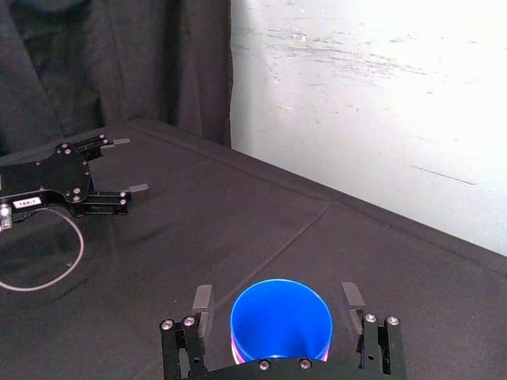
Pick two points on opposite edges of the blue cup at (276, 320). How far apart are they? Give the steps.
Real size ~ 6.6 cm
Edges: (231, 322), (331, 318)
Size in the image = sqrt((331 - 231)**2 + (322 - 318)**2) = 100 px
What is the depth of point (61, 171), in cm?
31.5
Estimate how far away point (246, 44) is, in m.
0.85
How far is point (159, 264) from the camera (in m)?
0.38
